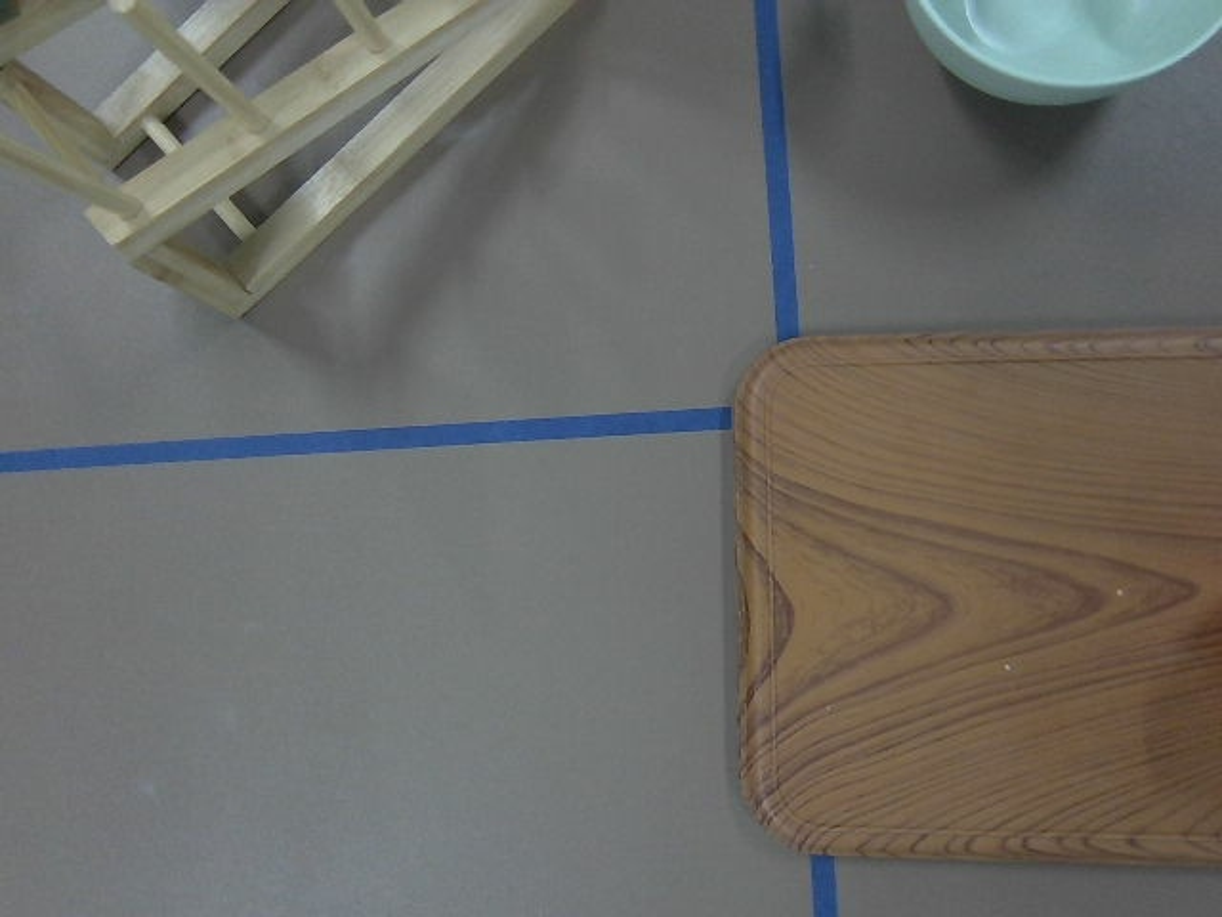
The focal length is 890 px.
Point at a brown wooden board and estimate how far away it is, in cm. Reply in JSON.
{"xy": [993, 610], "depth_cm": 36.1}
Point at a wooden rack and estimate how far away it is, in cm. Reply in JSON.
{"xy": [251, 136], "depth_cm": 33.2}
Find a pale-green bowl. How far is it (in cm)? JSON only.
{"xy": [1049, 37], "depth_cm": 38.2}
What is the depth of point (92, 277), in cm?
42.5
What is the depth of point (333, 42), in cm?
42.0
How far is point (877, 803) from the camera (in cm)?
35.9
